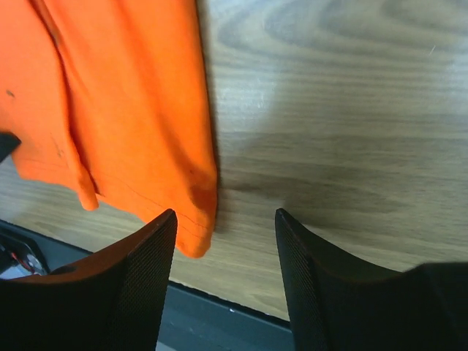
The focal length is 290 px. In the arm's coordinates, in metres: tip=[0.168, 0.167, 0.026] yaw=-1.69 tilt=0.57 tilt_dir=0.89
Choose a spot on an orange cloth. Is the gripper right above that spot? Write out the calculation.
Orange cloth: at (104, 99)
Where the gripper would land: (238, 198)
Offset right in the picture ≈ -0.078 m
Offset up in the picture ≈ 0.048 m
Picture right, in the arm's axes = (cos(yaw), sin(yaw)) = (cos(-1.69), sin(-1.69)) = (-0.119, -0.993)
Picture up, in the arm's axes = (-sin(yaw), cos(yaw)) = (0.993, -0.119)
Move = offset right × picture right + offset up × picture up = -0.078 × (-0.119, -0.993) + 0.048 × (0.993, -0.119) = (0.057, 0.072) m
Goal = tip + move = (0.168, 0.167) + (0.057, 0.072) = (0.225, 0.239) m
Length of the move = √(0.057² + 0.072²) = 0.092 m
Lined up (within 0.02 m)? 0.092 ≥ 0.02, so no
